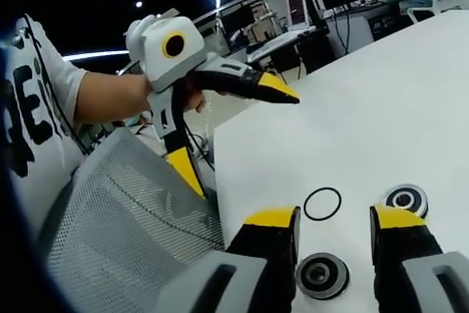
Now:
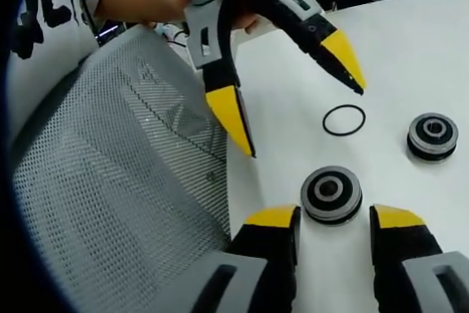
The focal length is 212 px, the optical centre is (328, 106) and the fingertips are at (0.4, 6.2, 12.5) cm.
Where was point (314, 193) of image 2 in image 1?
[306, 278]
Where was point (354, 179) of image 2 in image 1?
[338, 262]
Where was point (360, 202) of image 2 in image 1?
[347, 279]
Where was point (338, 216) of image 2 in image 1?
[329, 294]
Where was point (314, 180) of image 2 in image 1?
[304, 267]
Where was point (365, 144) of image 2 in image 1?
[344, 224]
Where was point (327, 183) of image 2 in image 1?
[315, 269]
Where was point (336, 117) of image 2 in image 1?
[315, 202]
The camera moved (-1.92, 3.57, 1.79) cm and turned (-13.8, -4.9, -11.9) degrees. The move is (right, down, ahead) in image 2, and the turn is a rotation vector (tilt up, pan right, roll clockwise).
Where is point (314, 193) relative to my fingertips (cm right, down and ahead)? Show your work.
In image 1: (306, 278)
Lens distortion: too large to triangulate
Estimated depth: about 13.3 cm
Right of the camera: about -1.0 cm
Down from the camera: about 5.7 cm
From the fingertips = (right, down, depth) - fingertips = (-1.0, 5.7, 13.3) - (0.4, 6.2, 12.5) = (-1.4, -0.5, 0.8) cm
Is that point where the fingertips would close? maybe
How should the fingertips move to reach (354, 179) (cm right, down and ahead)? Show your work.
In image 1: (338, 262)
Lens distortion: too large to triangulate
Estimated depth: about 13.7 cm
Right of the camera: about 1.7 cm
Down from the camera: about 4.9 cm
From the fingertips = (right, down, depth) - fingertips = (1.7, 4.9, 13.7) - (0.4, 6.2, 12.5) = (1.3, -1.3, 1.2) cm
Is that point where the fingertips would close? maybe
